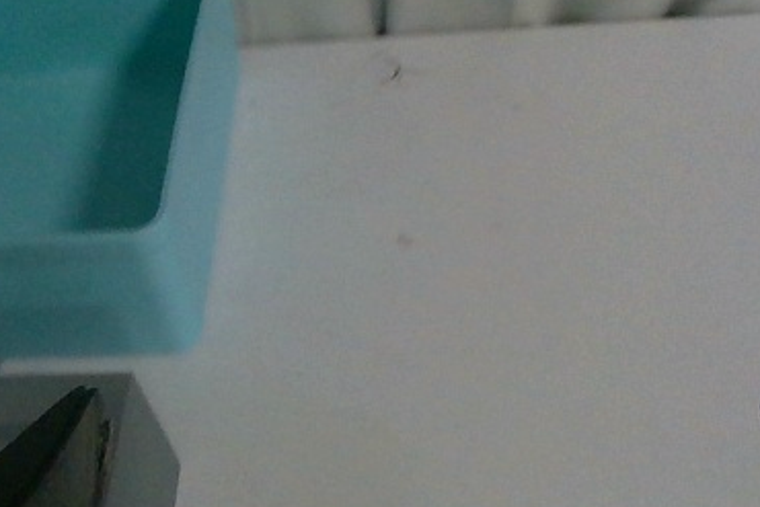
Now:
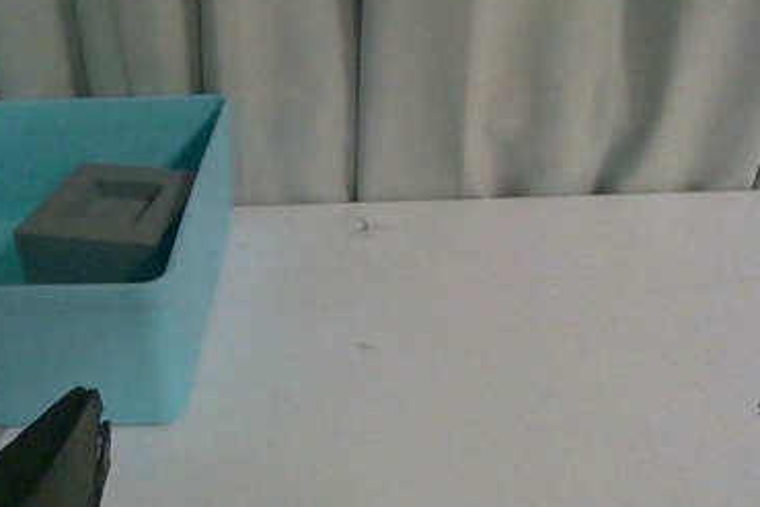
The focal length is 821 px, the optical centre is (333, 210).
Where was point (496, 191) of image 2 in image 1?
[553, 16]
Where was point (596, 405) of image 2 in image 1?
[677, 314]
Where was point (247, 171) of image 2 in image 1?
[253, 6]
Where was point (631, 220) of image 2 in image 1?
[717, 54]
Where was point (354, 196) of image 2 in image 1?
[382, 26]
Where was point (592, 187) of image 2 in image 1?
[671, 6]
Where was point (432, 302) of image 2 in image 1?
[481, 176]
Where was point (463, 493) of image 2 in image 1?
[524, 435]
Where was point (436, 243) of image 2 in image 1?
[483, 92]
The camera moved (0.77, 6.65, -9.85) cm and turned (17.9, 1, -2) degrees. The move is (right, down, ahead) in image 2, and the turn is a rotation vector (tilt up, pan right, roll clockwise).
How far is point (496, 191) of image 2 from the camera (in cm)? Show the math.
Match in image 1: (553, 16)
Lens distortion: small
With the camera's turn undone = (553, 16) rotated by (-17.9, -1, 2) degrees = (535, 284)
Shift in y = 284 - 191 = 93 px
Pixels from centre = 284 - 210 = 74 px
Depth = (focal length * move down - pixels from centre * move ahead) / shift = (821 * 6.65 - 74 * (-9.85)) / 93 = (5459.65 - (-728.9)) / 93 = 6188.55 / 93 = 66.5 cm
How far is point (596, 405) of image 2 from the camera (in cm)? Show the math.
Match in image 1: (677, 314)
Lens distortion: small
With the camera's turn undone = (677, 314) rotated by (-17.9, -1, 2) degrees = (684, 606)
Shift in y = 606 - 405 = 201 px
Pixels from centre = 606 - 210 = 396 px
Depth = (focal length * move down - pixels from centre * move ahead) / shift = (821 * 6.65 - 396 * (-9.85)) / 201 = (5459.65 - (-3900.6)) / 201 = 9360.25 / 201 = 46.6 cm
